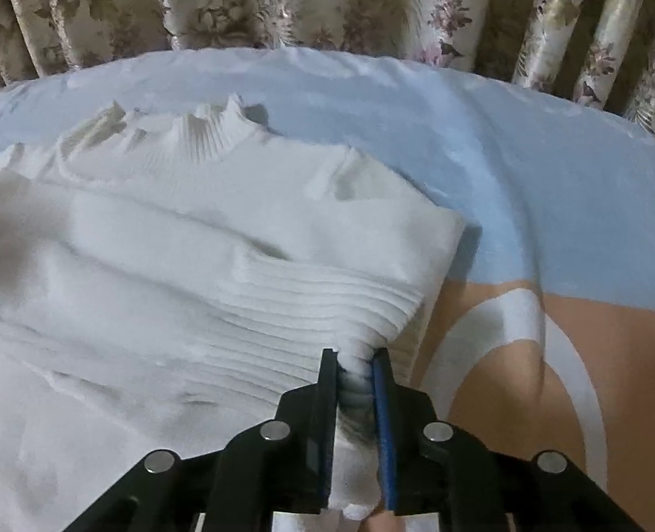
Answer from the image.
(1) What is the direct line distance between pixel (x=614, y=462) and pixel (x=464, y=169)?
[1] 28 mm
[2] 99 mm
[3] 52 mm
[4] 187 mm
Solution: 4
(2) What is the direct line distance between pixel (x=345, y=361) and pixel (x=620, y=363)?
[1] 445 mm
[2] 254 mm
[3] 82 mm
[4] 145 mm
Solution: 4
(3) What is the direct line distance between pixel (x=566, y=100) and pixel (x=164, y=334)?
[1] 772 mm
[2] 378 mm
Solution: 2
